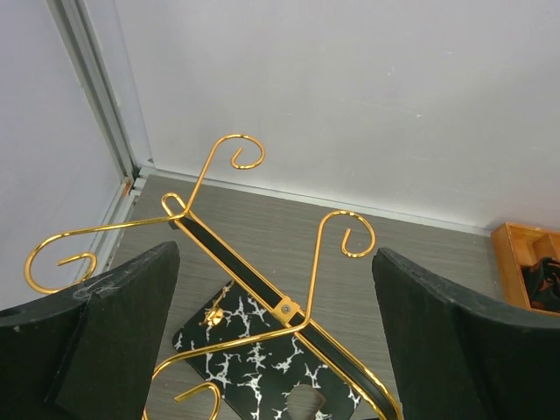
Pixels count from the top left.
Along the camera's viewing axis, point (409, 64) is 17.6 inches out.
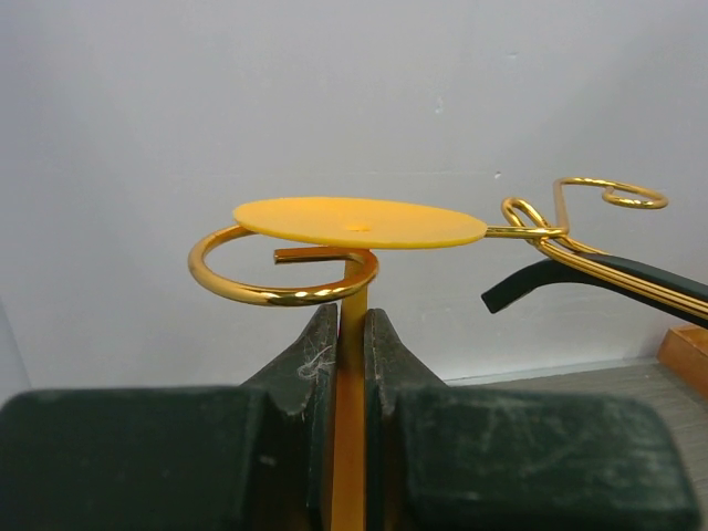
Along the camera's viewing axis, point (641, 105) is 15.8 inches out.
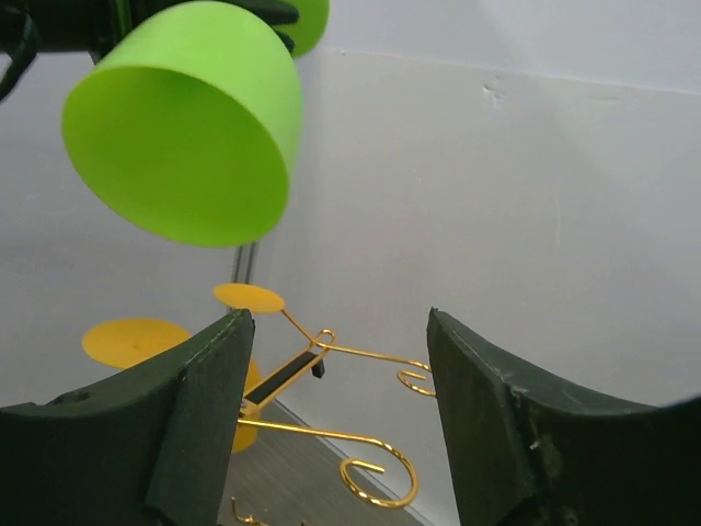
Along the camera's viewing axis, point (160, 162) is 6.9 inches out.
